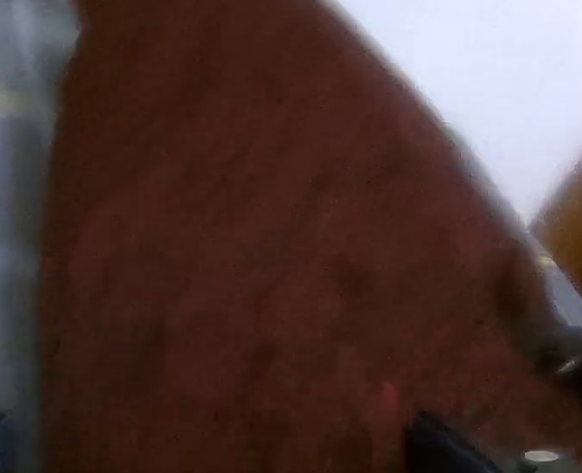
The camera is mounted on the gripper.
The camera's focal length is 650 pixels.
Query: Please tell me the depth of pixel (x=482, y=95) as seen from the camera. No need to be exact. Reply in plain English.
Result: About 70 centimetres from the camera.
Query: i need the depth for pixel (x=449, y=3)
No need to be exact. Reply in plain English.
Result: The camera is 60 centimetres from pixel (x=449, y=3).
Query: Could you tell me how far apart pixel (x=41, y=9) and pixel (x=482, y=95) really are? No need to be exact. Reply in plain English.
Result: Just about 50 centimetres.
Query: Looking at this photo, is pixel (x=5, y=335) farther from the camera than pixel (x=37, y=157)? Reply YES or NO.
Result: NO
Query: How far from the camera would you say pixel (x=41, y=9) is? No need to be exact. Reply in plain English.
Result: It's 37 centimetres away.
Query: Report the point-to-point distance between pixel (x=5, y=335) and pixel (x=37, y=157). No need to be exact. Reply in plain English.
Result: Roughly 10 centimetres.
